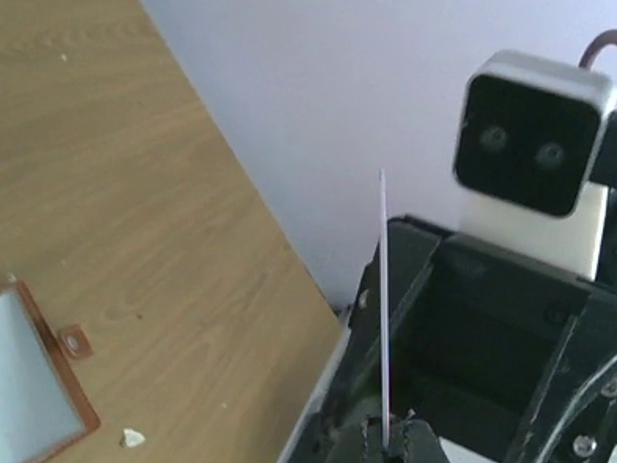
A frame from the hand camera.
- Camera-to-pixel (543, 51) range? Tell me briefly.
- It's about 608 millimeters away.
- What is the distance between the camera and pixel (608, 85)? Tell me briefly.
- Pixel (608, 85) sits about 176 millimeters away.
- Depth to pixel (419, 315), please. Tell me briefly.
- Its depth is about 205 millimeters.
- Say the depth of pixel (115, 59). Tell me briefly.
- Close to 608 millimeters.
